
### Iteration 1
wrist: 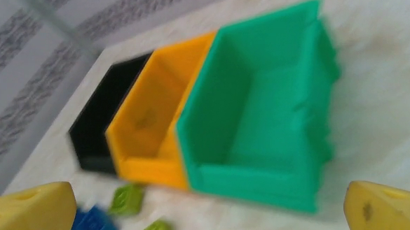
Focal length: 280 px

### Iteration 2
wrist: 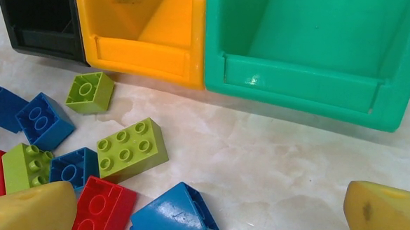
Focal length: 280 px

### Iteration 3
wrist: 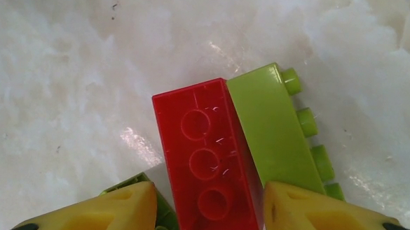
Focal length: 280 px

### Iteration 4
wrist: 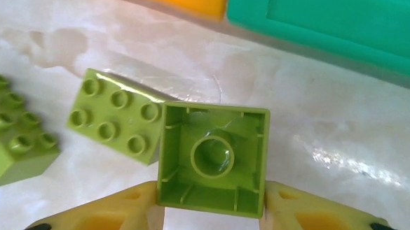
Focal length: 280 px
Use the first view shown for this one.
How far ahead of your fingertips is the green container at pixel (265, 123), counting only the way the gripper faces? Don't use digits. nineteen centimetres
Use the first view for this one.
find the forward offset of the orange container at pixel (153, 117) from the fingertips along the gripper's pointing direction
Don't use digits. twenty-six centimetres
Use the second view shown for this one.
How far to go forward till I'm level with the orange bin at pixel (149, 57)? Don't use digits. fourteen centimetres
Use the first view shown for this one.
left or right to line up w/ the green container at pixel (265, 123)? right
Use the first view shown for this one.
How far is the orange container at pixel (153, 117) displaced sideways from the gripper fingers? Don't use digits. left: eight centimetres
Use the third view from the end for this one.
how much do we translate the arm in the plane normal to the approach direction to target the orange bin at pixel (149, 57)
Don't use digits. left: five centimetres, then up: zero centimetres
